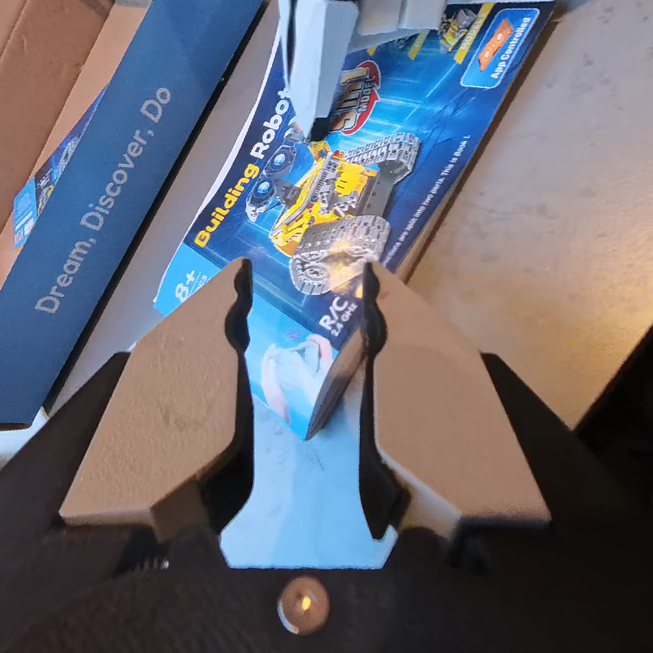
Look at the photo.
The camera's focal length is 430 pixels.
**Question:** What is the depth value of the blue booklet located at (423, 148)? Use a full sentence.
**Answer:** The blue booklet located at (423, 148) is at a depth of 16.9 centimeters.

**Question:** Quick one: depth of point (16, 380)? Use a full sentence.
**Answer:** The camera is separated from point (16, 380) by 25.8 centimeters.

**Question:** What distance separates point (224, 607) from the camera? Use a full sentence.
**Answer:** The z-distance from the camera to point (224, 607) is 5.1 centimeters.

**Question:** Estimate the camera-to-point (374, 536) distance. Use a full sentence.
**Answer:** The estimated depth of point (374, 536) from the camera is 14.5 centimeters.

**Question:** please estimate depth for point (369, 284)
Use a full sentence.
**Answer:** Point (369, 284) lies at roughly 12.1 centimeters from the camera.

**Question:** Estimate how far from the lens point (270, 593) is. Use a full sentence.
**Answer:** The distance between the lens and point (270, 593) is 5.2 centimeters.

